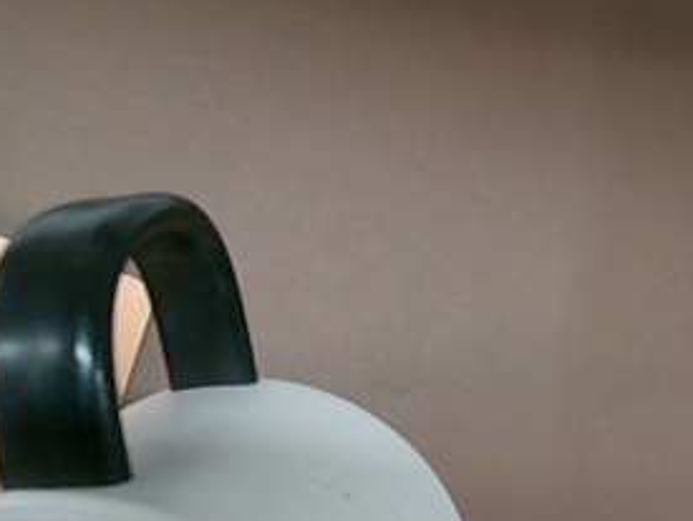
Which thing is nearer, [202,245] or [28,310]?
[28,310]

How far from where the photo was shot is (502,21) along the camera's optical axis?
0.533m

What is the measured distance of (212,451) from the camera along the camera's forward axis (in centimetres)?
13.8

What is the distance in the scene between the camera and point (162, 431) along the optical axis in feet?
0.472

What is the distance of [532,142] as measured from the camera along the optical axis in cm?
52.7

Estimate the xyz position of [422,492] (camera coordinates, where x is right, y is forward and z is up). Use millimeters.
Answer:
(13, 168, -40)

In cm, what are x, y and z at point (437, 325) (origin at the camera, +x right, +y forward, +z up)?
(4.8, 51.0, -3.4)

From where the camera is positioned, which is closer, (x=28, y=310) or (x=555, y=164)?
(x=28, y=310)

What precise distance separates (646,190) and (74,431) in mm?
463

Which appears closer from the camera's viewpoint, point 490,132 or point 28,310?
point 28,310

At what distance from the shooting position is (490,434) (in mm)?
507

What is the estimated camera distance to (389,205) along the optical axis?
51.4cm

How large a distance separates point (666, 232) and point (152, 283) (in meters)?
0.425

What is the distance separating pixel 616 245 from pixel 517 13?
0.138 metres

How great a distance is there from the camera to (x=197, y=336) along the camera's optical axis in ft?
0.555

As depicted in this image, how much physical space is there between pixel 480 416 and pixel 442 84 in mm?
177

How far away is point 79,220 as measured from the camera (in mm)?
132
